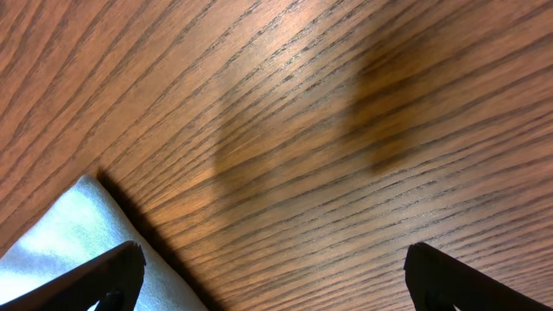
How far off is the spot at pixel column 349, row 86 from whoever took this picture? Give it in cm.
11.2cm.
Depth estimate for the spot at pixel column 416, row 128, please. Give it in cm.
11.2cm.
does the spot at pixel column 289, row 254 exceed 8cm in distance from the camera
Yep.
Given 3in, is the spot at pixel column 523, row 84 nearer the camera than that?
Nope.
